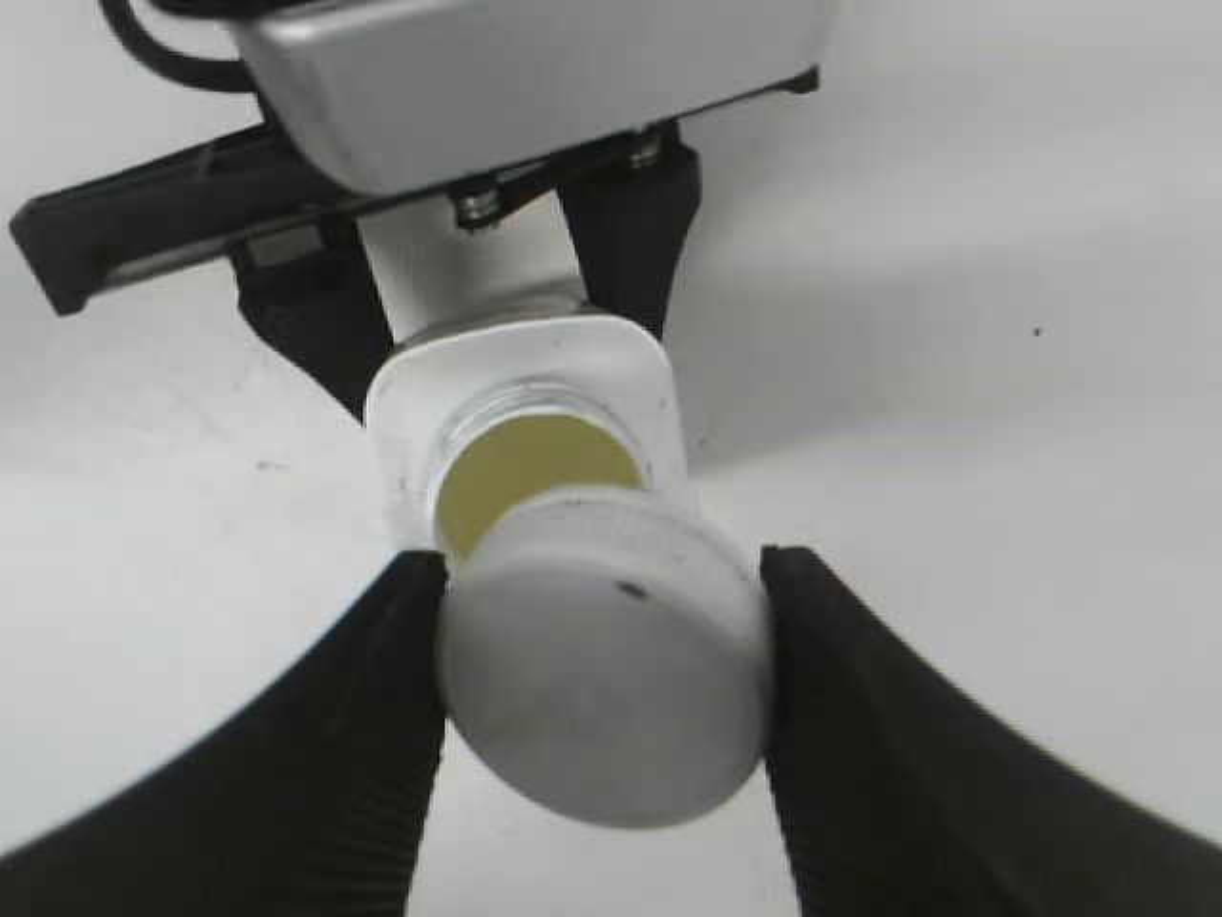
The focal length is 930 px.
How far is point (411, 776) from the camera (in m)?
0.10
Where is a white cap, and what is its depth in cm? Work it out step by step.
Position in the image: (604, 648)
Endpoints: (605, 490), (605, 824)
Size in the image = 824 − 490 = 334 px
True size ≈ 3.8 cm
Distance from the camera = focal length × true size / size in the image = 930 × 3.8 / 334 = 10.6 cm
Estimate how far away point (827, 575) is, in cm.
10.9
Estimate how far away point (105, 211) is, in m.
0.17
